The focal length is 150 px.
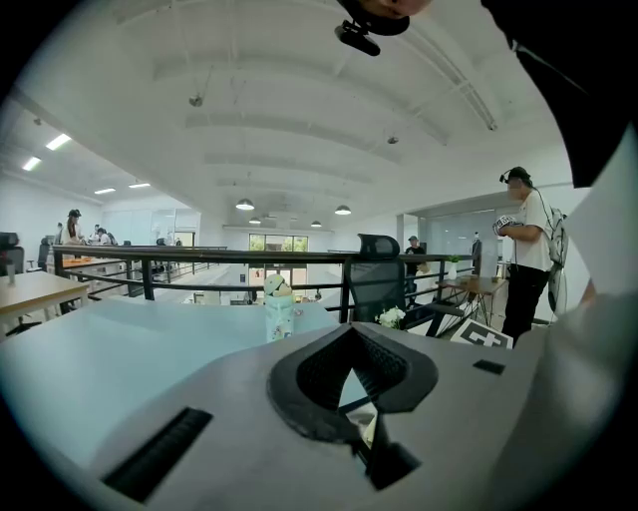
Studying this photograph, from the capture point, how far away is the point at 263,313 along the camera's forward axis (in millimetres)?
625

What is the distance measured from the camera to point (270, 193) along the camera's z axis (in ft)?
17.44

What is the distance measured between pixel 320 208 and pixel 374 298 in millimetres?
6074

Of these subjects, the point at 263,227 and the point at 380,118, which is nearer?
the point at 380,118

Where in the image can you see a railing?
[200, 262]

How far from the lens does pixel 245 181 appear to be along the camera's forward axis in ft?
15.06

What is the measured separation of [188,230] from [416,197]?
7.11m

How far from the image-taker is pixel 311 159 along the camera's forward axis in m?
3.91

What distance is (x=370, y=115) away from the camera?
2327mm

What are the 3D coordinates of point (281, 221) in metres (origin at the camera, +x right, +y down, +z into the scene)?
(-1.449, -1.256, 6.234)

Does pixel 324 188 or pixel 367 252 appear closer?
pixel 367 252

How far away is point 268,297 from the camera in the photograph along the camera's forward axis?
1.177ft

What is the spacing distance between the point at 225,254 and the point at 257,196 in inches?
211.29

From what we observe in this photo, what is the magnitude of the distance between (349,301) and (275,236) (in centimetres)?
560.5

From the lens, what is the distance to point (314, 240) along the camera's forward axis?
6548 mm

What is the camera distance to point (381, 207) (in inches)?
189.45

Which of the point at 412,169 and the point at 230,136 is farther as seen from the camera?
the point at 412,169

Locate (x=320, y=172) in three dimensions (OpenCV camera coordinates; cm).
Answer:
(15.2, -241.7, 430.8)
